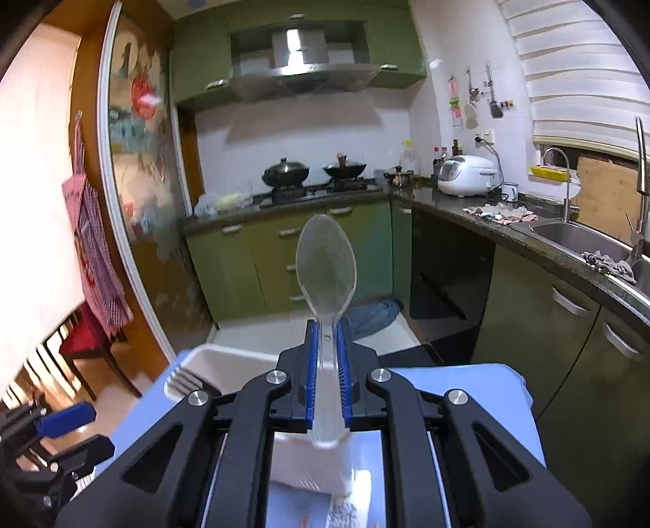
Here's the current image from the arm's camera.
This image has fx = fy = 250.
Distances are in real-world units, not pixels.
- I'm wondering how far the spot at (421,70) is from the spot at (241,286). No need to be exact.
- I'd say 2.0 m.
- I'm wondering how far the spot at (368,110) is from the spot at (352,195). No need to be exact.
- I'd say 0.9 m.
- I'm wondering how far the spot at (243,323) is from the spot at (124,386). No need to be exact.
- I'd say 1.0 m.
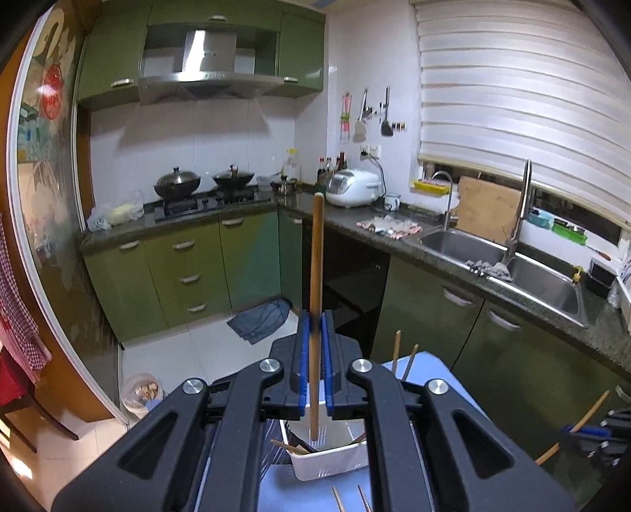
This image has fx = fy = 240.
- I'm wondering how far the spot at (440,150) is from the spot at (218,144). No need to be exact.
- I'd say 1.6 m.
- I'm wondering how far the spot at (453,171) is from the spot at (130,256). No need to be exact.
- I'd say 1.9 m.
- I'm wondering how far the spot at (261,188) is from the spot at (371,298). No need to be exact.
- I'd say 1.2 m.
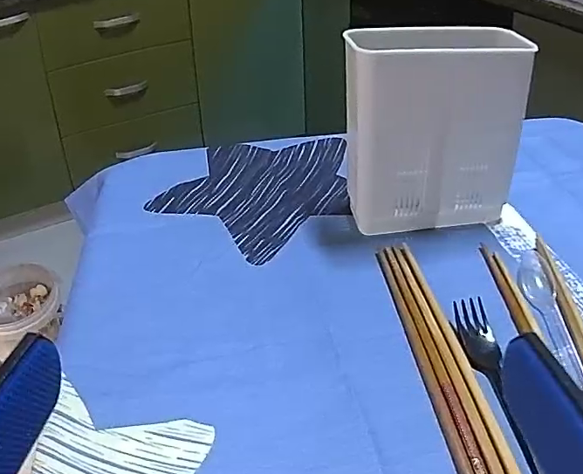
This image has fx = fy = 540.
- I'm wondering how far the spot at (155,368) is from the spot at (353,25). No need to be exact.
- I'd say 1.4 m.
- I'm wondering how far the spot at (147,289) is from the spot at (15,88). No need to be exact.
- I'd say 1.3 m.
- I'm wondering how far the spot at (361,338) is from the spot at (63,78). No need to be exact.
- I'd say 1.4 m.
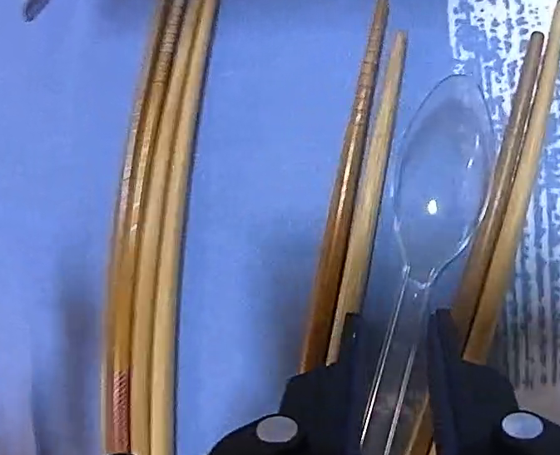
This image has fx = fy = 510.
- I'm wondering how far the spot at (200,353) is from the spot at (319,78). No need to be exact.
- I'd say 0.1 m.
